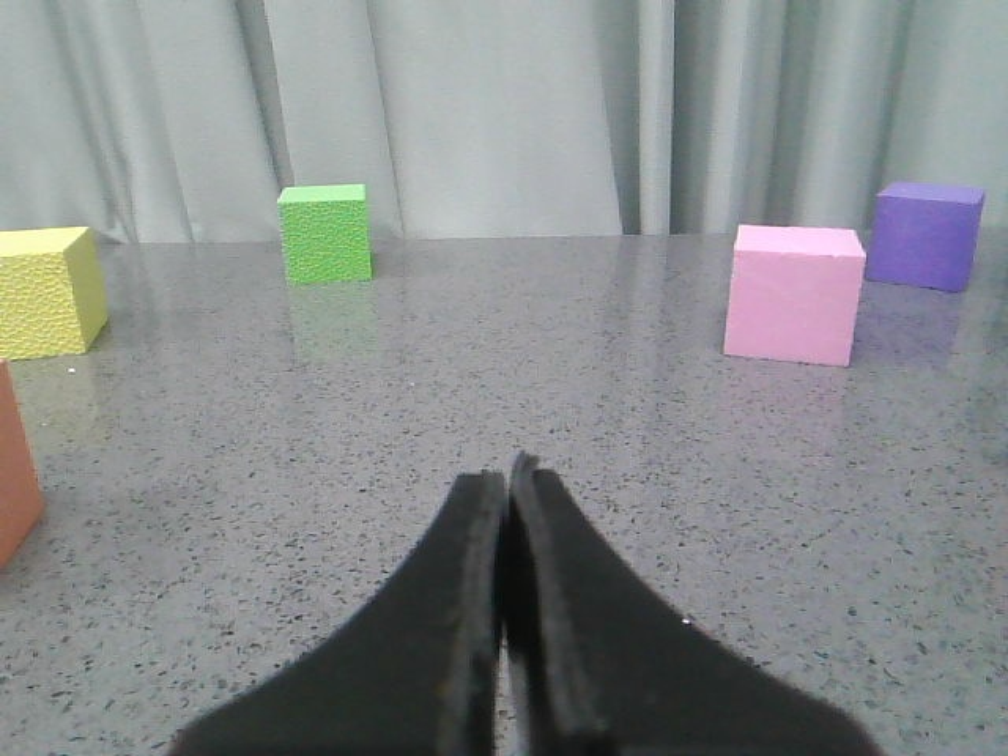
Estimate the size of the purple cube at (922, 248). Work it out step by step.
Actual span ≈ 7.1 cm
Opposite edges: (917, 285), (931, 185)
Span in the image = sqrt((931 - 917)^2 + (285 - 185)^2) = 101 px
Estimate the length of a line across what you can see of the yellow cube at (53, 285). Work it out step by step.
Actual span ≈ 7.6 cm
Opposite edges: (53, 229), (53, 355)
Span in the image = 355 - 229 = 126 px
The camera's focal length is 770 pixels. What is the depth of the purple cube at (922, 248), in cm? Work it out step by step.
Distance from the camera = focal length * actual span / span in the image = 770 * 7.1 / 101 = 54.1 cm
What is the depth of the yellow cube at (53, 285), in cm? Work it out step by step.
Distance from the camera = focal length * actual span / span in the image = 770 * 7.6 / 126 = 46.4 cm
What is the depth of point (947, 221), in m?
0.509
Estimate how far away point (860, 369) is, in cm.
40.5
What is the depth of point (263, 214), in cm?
68.1
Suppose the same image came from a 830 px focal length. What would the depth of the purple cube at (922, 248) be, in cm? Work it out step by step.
Distance from the camera = focal length * actual span / span in the image = 830 * 7.1 / 101 = 58.3 cm
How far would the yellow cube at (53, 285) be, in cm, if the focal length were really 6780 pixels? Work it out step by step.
Distance from the camera = focal length * actual span / span in the image = 6780 * 7.6 / 126 = 409.0 cm
